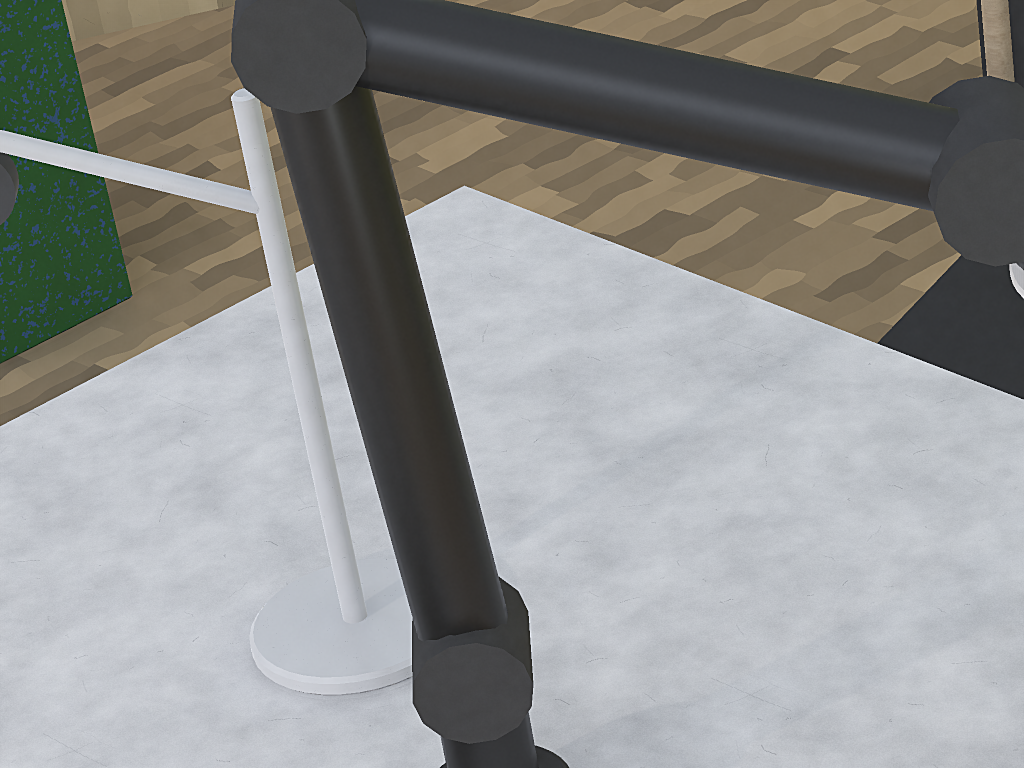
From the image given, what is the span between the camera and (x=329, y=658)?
197.6cm

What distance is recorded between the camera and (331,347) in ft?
7.753

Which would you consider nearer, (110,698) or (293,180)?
(293,180)

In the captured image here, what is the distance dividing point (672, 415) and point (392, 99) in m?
2.633

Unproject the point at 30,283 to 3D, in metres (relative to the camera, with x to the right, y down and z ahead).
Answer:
(-0.647, -0.135, 4.207)

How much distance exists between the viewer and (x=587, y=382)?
2258 millimetres

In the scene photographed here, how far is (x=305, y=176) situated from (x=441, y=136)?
3059mm

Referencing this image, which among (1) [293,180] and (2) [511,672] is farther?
(2) [511,672]

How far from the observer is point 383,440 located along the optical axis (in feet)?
5.446

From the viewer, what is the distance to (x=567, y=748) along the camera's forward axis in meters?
1.880

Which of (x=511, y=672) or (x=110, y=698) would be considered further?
(x=110, y=698)

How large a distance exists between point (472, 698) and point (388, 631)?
0.893 ft

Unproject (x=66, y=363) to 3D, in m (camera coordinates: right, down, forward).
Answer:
(-0.596, -0.027, 4.191)

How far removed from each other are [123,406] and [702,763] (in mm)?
664

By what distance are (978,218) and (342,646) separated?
2.113 ft

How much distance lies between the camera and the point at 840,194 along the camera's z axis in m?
4.276

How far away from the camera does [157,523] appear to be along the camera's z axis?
217.9 cm

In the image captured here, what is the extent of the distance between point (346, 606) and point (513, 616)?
0.893 feet

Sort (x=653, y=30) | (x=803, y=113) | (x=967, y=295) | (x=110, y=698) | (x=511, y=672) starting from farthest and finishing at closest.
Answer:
1. (x=653, y=30)
2. (x=967, y=295)
3. (x=110, y=698)
4. (x=511, y=672)
5. (x=803, y=113)

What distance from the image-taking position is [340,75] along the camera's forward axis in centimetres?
154.1

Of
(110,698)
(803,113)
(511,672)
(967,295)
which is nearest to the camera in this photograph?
(803,113)

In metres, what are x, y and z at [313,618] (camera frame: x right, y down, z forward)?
(-0.128, 0.151, 2.019)

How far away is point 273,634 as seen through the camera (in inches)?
79.13
